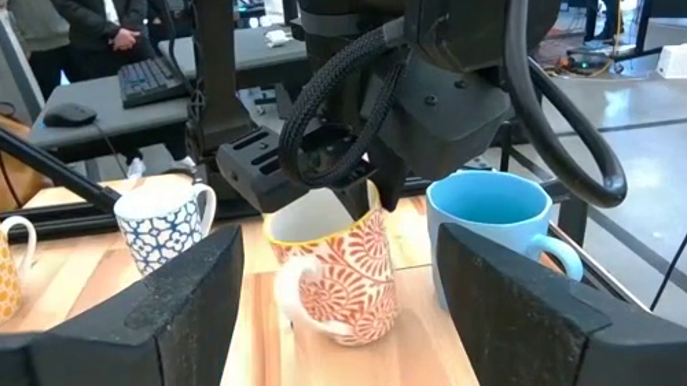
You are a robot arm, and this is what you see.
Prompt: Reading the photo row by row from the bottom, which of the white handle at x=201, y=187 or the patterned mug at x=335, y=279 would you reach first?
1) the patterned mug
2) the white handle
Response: 1) the patterned mug

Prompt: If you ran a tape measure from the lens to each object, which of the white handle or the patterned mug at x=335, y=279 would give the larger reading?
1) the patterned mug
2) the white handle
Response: 2) the white handle

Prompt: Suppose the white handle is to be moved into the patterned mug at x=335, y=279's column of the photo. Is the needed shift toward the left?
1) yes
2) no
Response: 2) no

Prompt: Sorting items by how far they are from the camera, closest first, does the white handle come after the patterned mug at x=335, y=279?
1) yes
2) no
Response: 1) yes

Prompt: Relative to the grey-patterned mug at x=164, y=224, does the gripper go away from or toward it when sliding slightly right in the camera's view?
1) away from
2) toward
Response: 1) away from

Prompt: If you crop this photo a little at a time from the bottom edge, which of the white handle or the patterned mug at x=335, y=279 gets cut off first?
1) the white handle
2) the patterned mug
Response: 2) the patterned mug

